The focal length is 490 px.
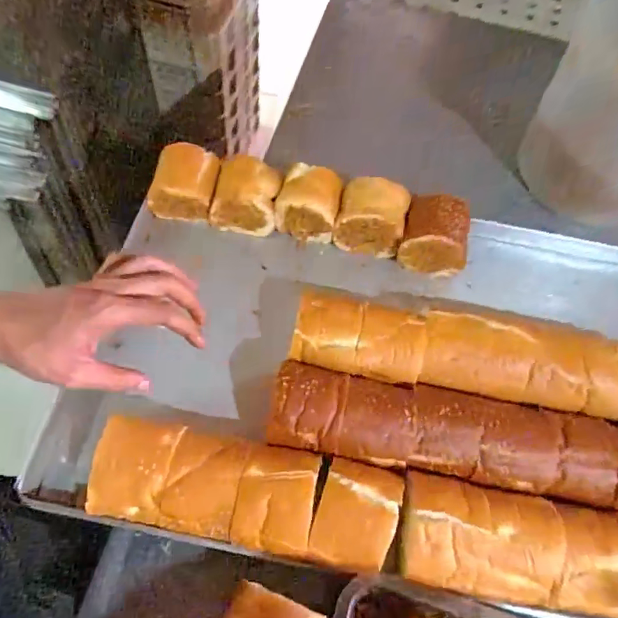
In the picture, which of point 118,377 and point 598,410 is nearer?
point 118,377

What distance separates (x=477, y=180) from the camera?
2.766 feet

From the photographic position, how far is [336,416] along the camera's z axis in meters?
0.476

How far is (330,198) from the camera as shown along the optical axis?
23.91 inches

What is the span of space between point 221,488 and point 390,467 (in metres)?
0.167

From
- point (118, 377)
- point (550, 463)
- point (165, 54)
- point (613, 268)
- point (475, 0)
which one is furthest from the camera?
point (165, 54)

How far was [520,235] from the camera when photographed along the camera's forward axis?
2.212 feet

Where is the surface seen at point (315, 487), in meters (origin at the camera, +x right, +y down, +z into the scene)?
(0.006, 0.162, 0.442)

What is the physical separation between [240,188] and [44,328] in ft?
1.047

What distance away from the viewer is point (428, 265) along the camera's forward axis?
0.623 m

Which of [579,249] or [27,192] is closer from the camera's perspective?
[579,249]

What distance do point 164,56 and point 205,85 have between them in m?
0.127

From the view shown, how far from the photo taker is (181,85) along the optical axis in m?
1.358

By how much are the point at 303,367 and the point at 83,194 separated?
62.8 centimetres

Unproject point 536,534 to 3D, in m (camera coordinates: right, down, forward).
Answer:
(0.204, 0.202, 0.437)

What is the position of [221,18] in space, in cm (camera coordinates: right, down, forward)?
(-22.8, -75.9, 127.5)

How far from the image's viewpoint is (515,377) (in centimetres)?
52.5

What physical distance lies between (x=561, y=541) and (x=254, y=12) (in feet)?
5.409

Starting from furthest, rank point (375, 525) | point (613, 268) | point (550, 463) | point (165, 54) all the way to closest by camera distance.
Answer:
point (165, 54), point (613, 268), point (550, 463), point (375, 525)

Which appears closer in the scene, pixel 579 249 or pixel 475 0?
pixel 579 249

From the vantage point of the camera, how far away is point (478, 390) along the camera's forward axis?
527mm

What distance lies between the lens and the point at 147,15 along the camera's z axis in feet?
3.939

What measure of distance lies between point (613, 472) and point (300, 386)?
1.061ft
